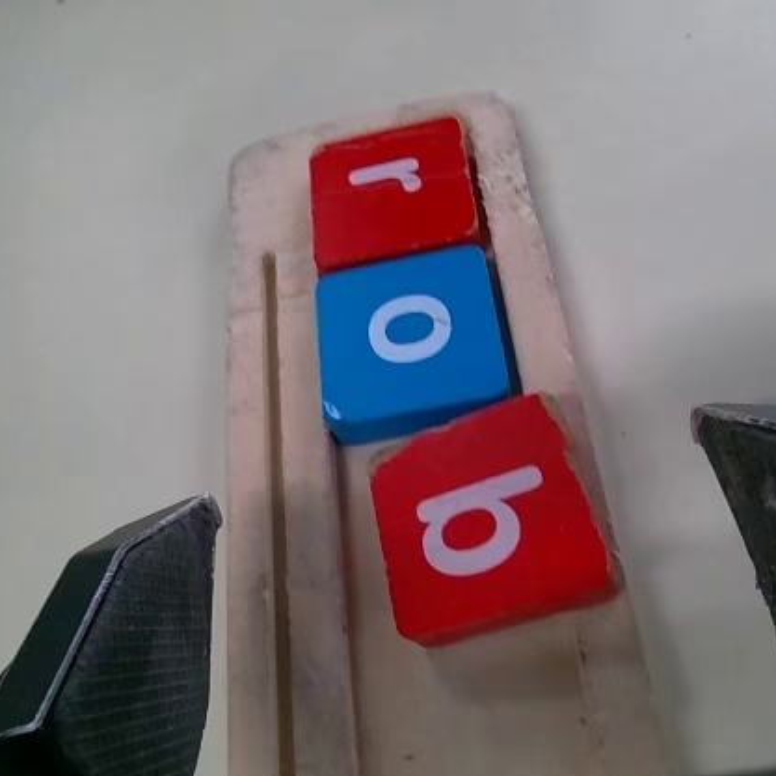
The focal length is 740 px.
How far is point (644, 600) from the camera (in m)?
0.10
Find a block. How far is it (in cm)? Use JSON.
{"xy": [494, 544], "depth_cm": 10.0}
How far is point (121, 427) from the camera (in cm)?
13.3
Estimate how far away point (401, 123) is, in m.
0.15
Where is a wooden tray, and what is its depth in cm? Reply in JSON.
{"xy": [356, 724], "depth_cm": 10.0}
